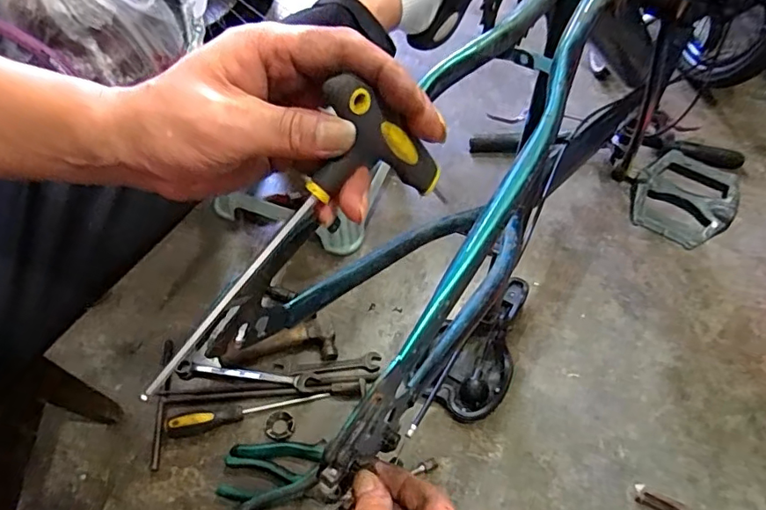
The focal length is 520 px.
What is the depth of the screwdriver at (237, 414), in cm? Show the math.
Edges: (162, 428), (330, 395)
Real size across the line of sight ≈ 24.1 cm
Size in pixels = √((330 − 162)² + (428 − 395)²) = 171 px
Distance from the camera = focal length × real size / size in pixels = 520 × 24.1 / 171 = 73.3 cm
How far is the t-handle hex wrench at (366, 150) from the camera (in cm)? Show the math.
Edges: (139, 396), (437, 177)
Real size across the line of sight ≈ 20.8 cm
Size in pixels = √((437 − 139)² + (396 − 177)²) = 370 px
Distance from the camera = focal length × real size / size in pixels = 520 × 20.8 / 370 = 29.2 cm
